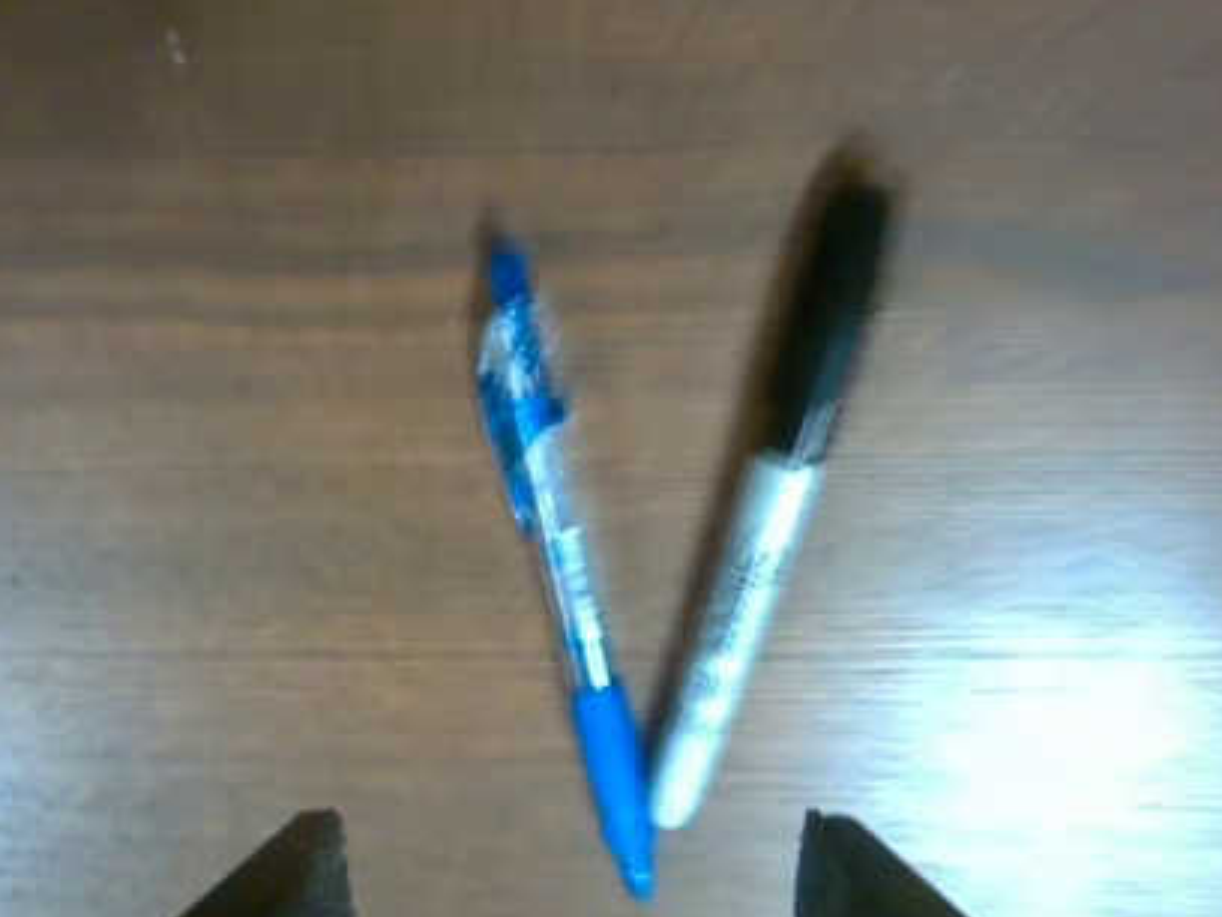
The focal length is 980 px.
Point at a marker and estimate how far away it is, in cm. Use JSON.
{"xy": [831, 301], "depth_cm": 17.1}
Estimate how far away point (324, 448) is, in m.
0.194
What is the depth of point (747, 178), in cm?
17.2
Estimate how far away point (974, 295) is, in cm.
17.6
